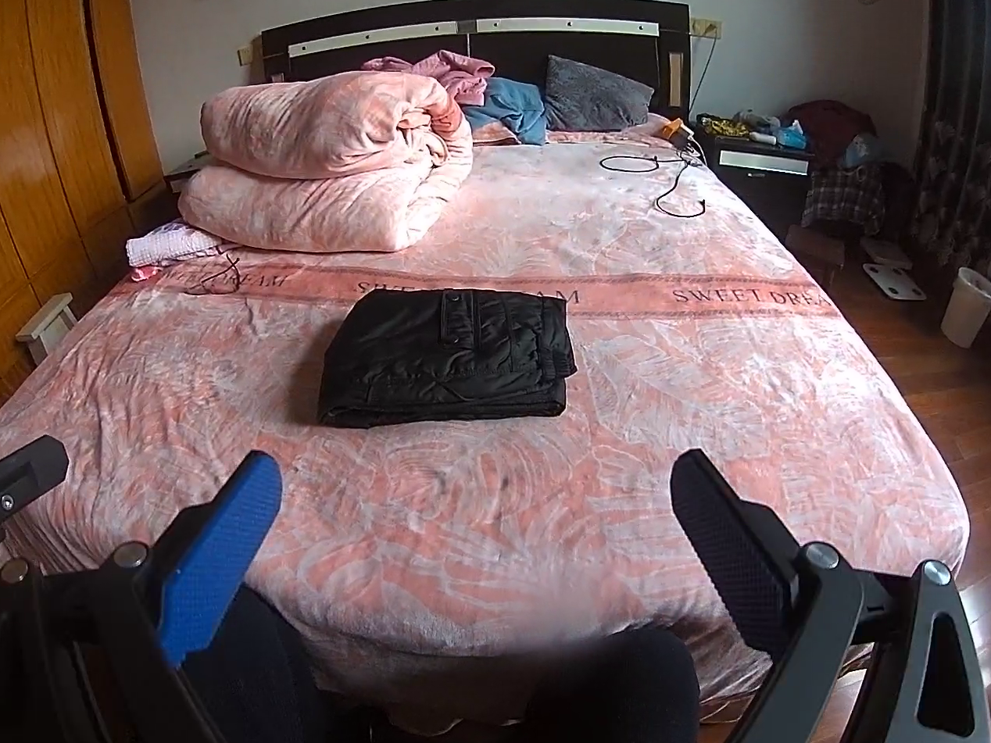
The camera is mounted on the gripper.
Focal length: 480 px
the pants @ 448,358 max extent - 33.9 cm
